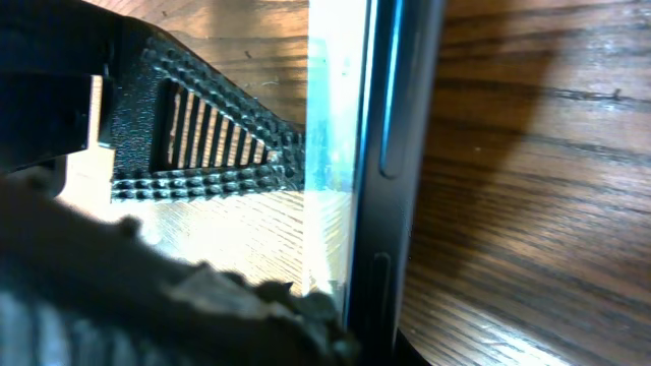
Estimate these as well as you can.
From where the picture was taken, pixel 517,64 is about 6.9 centimeters away.
From where the picture was taken, pixel 201,119 is about 11.7 centimeters away.
From where the picture was taken, pixel 473,85 is about 7.7 centimeters away.
From where the picture was taken, pixel 577,333 is about 7.5 centimeters away.
From where the picture was taken, pixel 523,21 is about 6.7 centimeters away.
From where the picture was taken, pixel 171,25 is about 17.8 centimeters away.
The distance between the lens and pixel 556,153 is 6.9 centimeters.
Measured point to point, pixel 517,64 and pixel 201,119 are 9.7 centimeters apart.
